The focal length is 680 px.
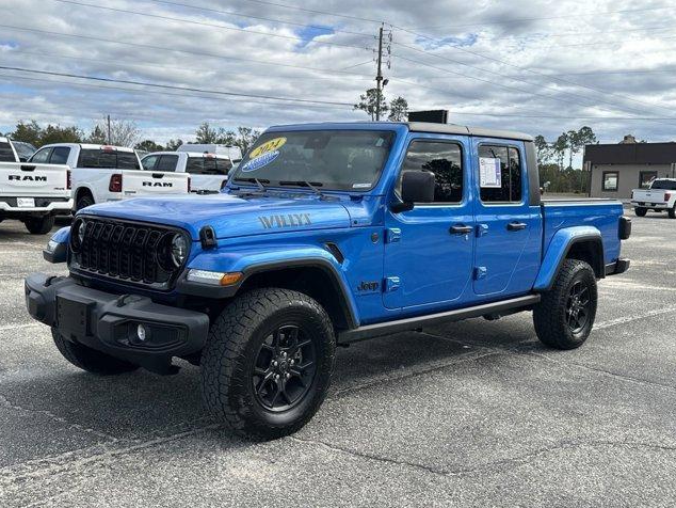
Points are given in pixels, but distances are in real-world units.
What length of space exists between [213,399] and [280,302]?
616mm

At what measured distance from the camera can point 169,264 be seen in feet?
12.0

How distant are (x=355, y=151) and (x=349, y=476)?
2.21 m

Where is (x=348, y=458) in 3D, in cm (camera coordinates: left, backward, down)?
(-5, -358, 107)

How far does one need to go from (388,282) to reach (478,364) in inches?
59.9

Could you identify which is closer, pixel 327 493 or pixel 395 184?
pixel 327 493

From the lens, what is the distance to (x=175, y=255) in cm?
365

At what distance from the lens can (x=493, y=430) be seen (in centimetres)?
402

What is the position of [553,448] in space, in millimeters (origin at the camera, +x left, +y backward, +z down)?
(-1200, -3791, 1081)

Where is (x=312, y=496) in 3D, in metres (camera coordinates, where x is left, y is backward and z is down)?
(0.12, -3.14, 1.12)

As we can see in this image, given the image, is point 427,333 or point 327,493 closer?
point 327,493

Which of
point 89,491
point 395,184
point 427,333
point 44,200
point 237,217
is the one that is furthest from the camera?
point 44,200

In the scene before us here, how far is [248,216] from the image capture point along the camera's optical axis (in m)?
3.74

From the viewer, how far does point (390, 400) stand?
4.50 metres

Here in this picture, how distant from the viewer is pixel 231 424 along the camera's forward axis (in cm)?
359

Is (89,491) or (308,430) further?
(308,430)

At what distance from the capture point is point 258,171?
16.5 ft

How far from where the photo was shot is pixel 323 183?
181 inches

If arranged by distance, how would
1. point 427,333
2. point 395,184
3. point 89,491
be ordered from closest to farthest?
point 89,491 → point 395,184 → point 427,333

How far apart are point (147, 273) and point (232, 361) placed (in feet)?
2.33

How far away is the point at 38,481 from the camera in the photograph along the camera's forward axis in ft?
10.5

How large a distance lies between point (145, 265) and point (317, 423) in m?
1.37

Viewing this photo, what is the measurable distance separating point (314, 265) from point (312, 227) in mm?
246
